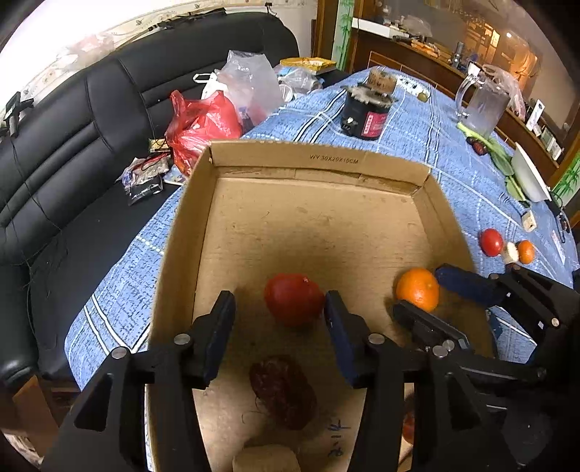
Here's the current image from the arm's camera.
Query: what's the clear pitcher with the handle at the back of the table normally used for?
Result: it's normally used for holding and pouring drinks like water or juice.
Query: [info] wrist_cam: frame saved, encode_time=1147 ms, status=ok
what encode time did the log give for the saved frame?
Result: the log gave an encode time of 1147 ms.
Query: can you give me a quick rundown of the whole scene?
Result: a black gripper is reaching into an open cardboard box that has a few round and oval food-like items in it. the table around it is cluttered with a jar, a pitcher, plastic bags and some green stalks. a black padded seat runs along the wall on the left.
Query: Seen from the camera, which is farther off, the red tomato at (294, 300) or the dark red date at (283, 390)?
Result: the red tomato
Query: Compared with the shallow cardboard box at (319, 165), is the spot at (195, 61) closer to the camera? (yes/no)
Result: no
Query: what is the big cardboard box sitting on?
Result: the box is sitting on a table covered with a blue and white patterned cloth.
